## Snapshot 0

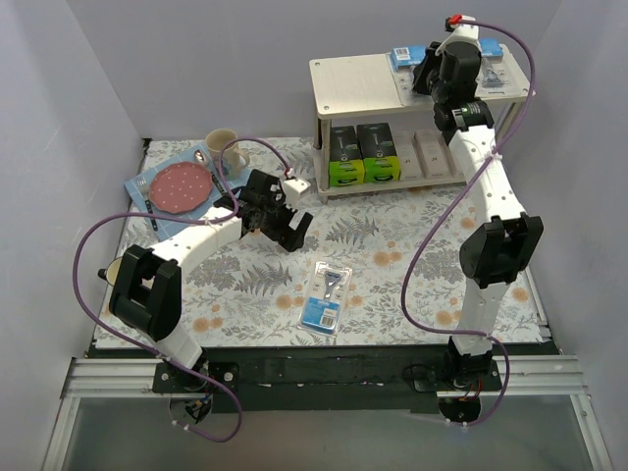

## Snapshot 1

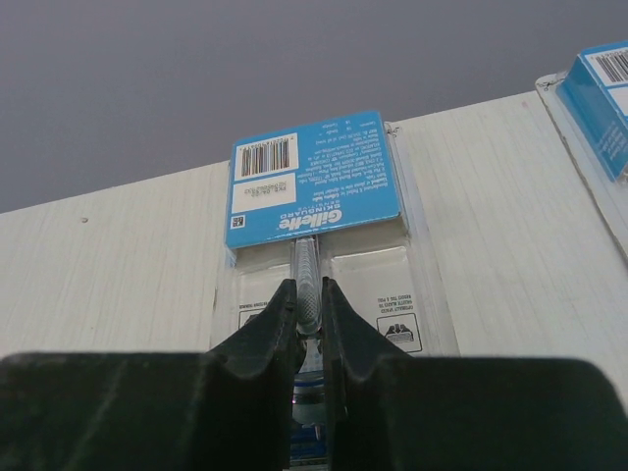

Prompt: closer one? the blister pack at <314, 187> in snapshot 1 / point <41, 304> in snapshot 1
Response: the blister pack at <314, 187> in snapshot 1

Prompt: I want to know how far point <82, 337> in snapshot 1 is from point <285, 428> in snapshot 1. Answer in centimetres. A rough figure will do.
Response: 15 cm

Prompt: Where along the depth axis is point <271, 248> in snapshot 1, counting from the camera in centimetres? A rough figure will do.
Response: 18 cm

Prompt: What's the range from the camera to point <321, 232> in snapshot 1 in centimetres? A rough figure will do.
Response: 18 cm

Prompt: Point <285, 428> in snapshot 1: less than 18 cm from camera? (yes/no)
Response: yes

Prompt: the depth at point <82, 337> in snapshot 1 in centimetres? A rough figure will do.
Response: 19 cm

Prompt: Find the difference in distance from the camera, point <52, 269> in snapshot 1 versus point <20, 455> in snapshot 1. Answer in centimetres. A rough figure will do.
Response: 19 cm

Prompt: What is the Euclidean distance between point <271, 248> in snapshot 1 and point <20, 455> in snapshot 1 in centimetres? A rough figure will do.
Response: 15 cm

